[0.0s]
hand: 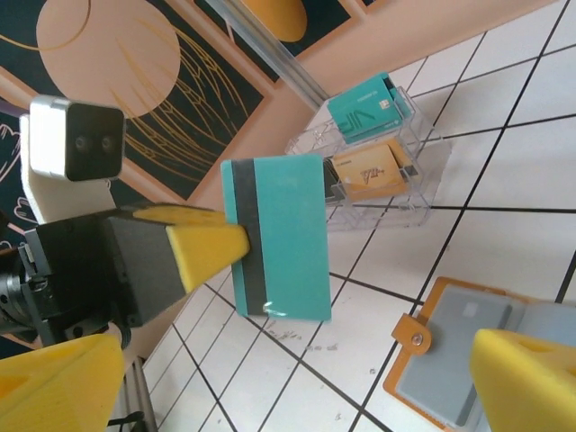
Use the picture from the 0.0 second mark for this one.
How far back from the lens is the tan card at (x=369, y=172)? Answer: 392 millimeters
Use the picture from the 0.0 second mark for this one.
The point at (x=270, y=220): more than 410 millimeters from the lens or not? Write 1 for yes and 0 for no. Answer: 0
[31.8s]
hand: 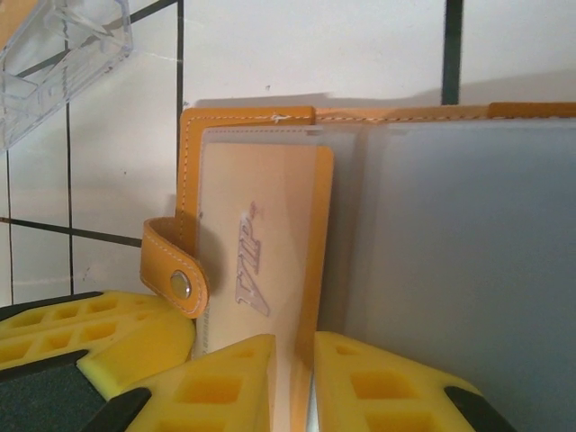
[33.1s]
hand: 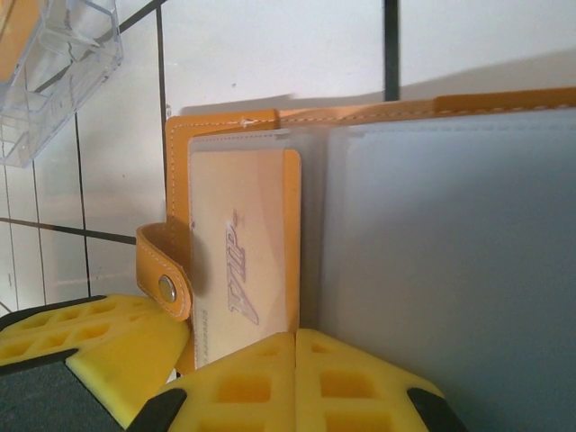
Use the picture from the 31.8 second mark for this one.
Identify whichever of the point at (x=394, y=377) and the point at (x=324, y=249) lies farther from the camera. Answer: the point at (x=324, y=249)
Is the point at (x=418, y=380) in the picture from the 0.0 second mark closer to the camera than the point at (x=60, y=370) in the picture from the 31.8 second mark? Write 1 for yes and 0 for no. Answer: 0
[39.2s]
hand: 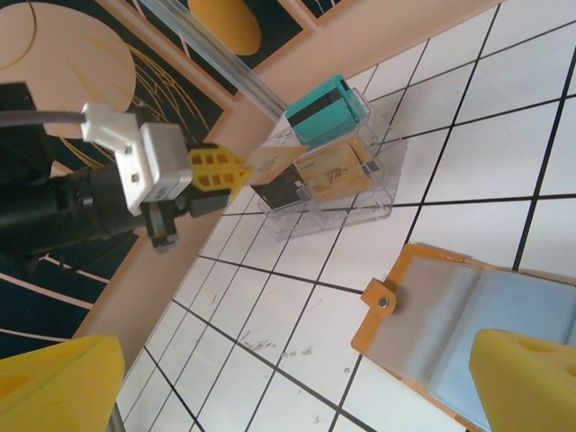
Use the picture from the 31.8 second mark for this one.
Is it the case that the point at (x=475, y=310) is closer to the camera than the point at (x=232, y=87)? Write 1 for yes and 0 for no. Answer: 1
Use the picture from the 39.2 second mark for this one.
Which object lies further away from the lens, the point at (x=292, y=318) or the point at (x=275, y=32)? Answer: the point at (x=275, y=32)
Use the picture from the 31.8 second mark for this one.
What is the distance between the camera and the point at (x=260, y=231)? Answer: 104 millimeters
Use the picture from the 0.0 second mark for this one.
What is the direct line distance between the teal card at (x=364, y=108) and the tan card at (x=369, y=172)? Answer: 69 millimeters
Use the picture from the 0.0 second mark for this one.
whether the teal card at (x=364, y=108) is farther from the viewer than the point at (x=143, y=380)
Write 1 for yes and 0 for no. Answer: 0
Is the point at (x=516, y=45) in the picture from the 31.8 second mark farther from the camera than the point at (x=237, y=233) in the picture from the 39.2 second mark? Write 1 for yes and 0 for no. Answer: 0
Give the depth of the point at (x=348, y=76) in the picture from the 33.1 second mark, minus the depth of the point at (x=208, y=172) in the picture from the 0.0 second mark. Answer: -696 millimeters
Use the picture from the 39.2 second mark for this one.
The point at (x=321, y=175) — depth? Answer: 412 millimeters
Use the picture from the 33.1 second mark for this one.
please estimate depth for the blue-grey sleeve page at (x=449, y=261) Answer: 66 millimeters
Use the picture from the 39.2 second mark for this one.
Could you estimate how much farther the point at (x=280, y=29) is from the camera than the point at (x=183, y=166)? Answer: 457 millimeters
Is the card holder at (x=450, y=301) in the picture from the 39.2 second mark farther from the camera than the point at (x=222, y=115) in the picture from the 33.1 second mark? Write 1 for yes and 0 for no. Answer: 1
